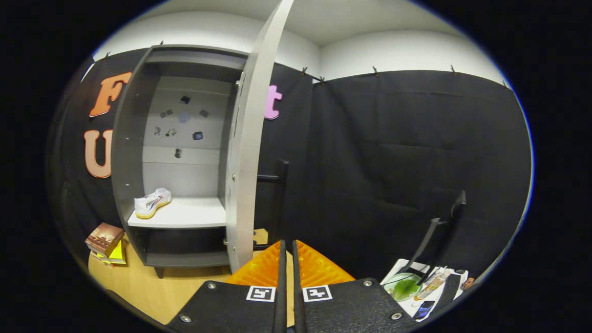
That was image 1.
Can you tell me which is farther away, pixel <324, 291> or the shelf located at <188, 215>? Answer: The shelf located at <188, 215>
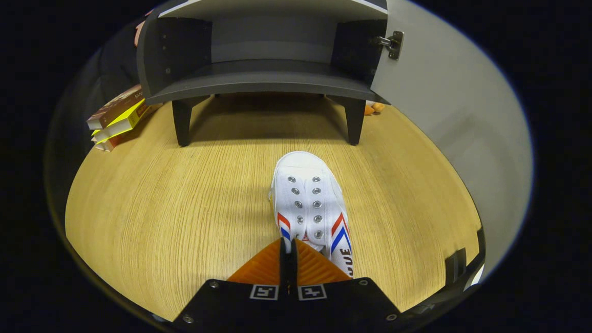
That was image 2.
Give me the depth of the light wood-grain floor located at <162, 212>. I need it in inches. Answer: About 6 inches
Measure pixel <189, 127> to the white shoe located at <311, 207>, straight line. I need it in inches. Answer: About 12 inches
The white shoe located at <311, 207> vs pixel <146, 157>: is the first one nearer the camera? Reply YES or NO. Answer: YES
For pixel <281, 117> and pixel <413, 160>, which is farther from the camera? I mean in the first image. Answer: Pixel <281, 117>
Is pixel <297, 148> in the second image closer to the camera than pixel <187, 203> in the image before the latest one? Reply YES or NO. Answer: YES
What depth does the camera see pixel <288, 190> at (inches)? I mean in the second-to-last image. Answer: About 42 inches
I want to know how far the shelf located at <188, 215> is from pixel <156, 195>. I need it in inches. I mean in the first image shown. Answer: About 5 inches
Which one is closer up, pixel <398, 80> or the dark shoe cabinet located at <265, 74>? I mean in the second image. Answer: Pixel <398, 80>
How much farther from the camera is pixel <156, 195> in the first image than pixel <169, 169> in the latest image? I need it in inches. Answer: 7 inches
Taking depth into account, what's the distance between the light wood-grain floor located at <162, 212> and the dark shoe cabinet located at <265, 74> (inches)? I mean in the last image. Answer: About 10 inches
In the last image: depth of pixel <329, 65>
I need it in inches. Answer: About 13 inches
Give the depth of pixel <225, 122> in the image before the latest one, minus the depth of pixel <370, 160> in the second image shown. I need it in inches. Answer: 13 inches
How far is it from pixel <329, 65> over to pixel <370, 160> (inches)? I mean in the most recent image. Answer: About 11 inches
